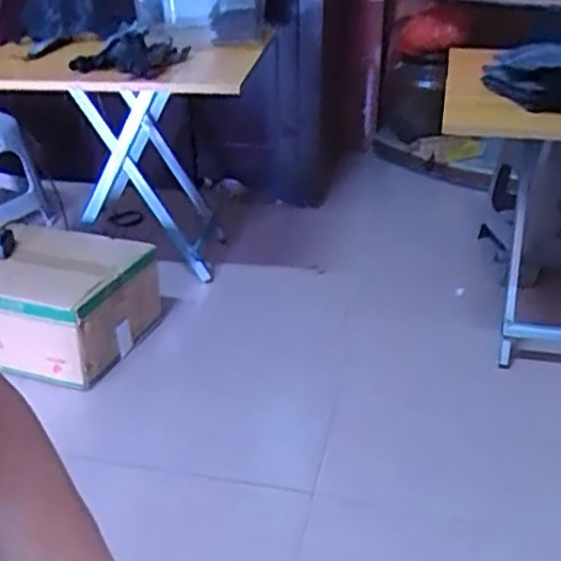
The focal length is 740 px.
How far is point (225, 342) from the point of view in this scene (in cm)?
172.4

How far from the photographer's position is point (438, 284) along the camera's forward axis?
1.768 meters

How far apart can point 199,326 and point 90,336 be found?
435 mm

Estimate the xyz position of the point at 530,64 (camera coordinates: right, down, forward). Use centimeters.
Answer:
(42.2, -36.3, 127.1)

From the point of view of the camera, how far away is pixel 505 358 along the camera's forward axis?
145.1 cm

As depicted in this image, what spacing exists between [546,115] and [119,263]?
2.589 ft

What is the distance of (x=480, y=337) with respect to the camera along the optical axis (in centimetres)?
153.8

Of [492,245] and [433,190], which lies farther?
[433,190]

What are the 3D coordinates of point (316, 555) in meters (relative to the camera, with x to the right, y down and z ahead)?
(0.062, 0.472, 1.240)

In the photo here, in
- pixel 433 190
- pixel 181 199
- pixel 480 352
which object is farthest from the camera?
pixel 433 190

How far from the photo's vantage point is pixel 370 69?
95.42 inches

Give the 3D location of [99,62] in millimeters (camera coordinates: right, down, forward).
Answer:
(-337, -404, 1391)

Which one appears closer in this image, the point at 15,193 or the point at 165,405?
the point at 165,405

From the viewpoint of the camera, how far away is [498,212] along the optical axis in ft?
6.378

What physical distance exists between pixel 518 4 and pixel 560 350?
3.153 ft

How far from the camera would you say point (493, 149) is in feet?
6.954

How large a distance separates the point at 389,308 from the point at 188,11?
2.667 ft

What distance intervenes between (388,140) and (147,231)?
970 millimetres

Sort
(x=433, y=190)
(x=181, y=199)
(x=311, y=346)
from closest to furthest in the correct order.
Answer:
1. (x=311, y=346)
2. (x=181, y=199)
3. (x=433, y=190)

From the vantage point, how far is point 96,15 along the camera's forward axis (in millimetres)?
1756

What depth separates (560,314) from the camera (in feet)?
5.411

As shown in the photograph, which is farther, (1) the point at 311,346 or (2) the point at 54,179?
(2) the point at 54,179

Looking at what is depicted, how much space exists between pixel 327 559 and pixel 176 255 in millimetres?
812
